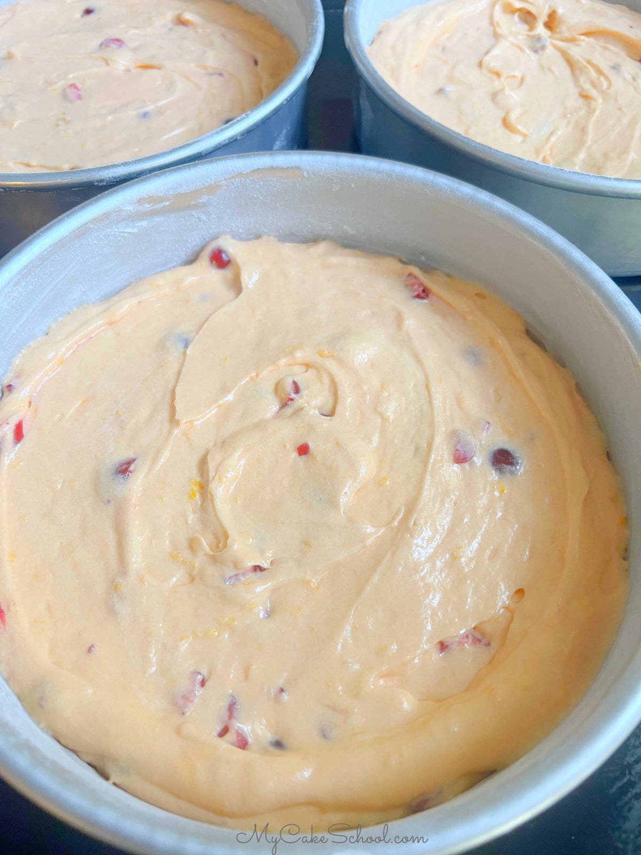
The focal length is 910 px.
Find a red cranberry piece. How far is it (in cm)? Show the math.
Pixel: (462, 641)
Opposite edges: (436, 646), (488, 639)
Apparent span = sqrt((488 - 436)^2 + (646 - 639)^2) = 52 px
True span: about 1.6 cm
Distance = focal length * true span / apparent span = 910 * 1.6 / 52 = 28.0 cm
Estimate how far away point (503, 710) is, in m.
0.26
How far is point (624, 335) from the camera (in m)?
0.29
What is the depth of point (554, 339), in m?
0.33
